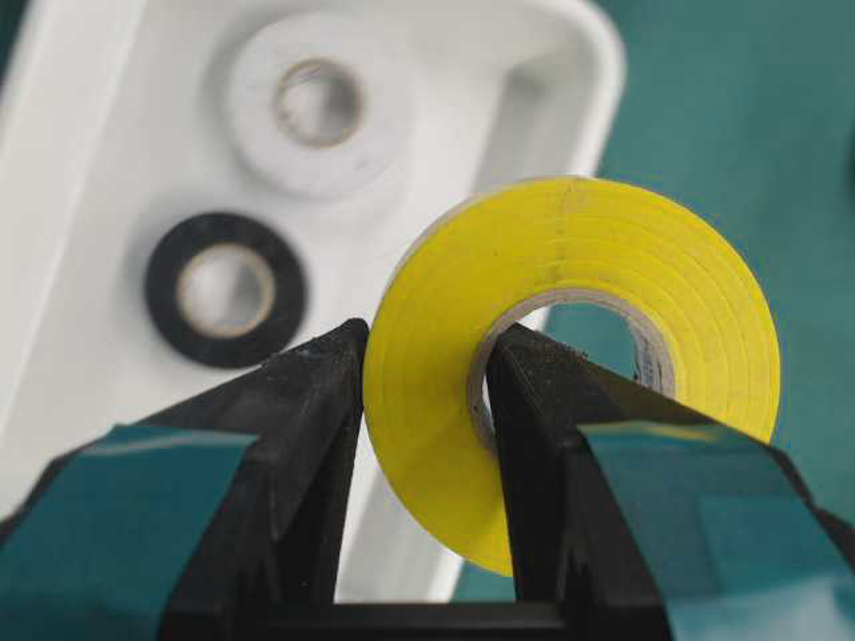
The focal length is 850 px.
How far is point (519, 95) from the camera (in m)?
0.37
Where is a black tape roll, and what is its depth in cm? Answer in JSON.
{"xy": [225, 289], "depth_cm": 35.2}
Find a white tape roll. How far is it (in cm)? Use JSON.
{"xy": [315, 104], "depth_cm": 35.4}
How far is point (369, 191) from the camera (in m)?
0.37
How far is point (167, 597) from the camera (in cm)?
7.3
